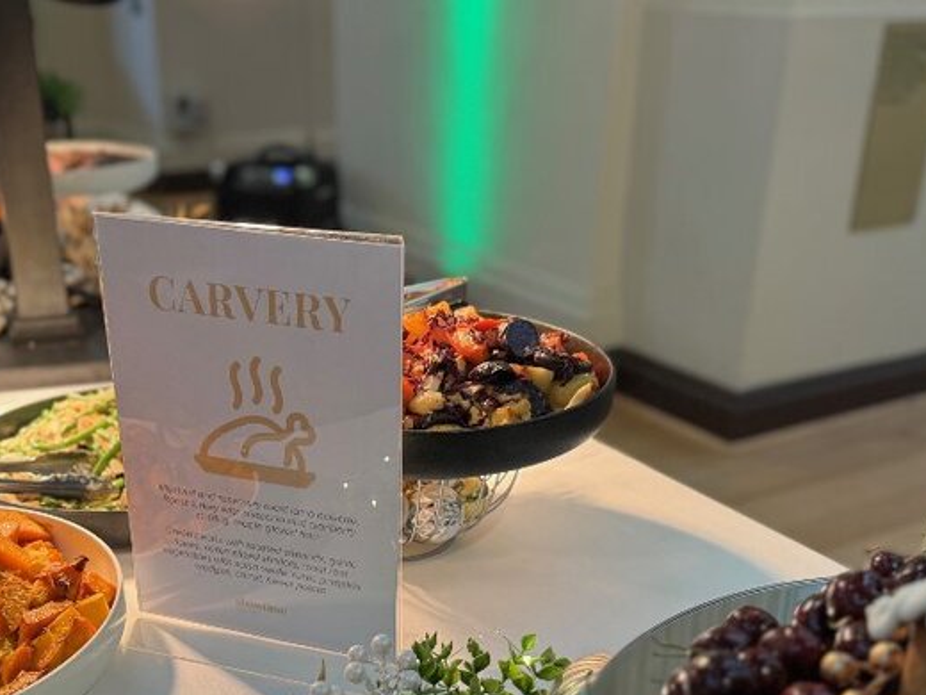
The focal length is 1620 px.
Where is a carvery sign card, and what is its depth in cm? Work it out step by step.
Pixel: (259, 423)
Endpoints: (223, 223), (301, 644)
Span in pixels = √((301 - 223)² + (644 - 223)²) = 428 px
Real span ≈ 24.1 cm
Distance from the camera = focal length · real span / span in pixels = 1620 · 24.1 / 428 = 91.2 cm
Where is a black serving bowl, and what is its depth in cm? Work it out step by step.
Pixel: (515, 435)
Endpoints: (405, 476), (615, 384)
Span in pixels = √((615 - 405)² + (476 - 384)²) = 229 px
Real span ≈ 13.9 cm
Distance from the camera = focal length · real span / span in pixels = 1620 · 13.9 / 229 = 98.3 cm
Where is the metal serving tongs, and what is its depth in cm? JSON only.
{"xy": [6, 476], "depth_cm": 109.4}
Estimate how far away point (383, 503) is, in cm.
90.0
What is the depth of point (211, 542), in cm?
96.3
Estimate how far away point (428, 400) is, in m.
0.98
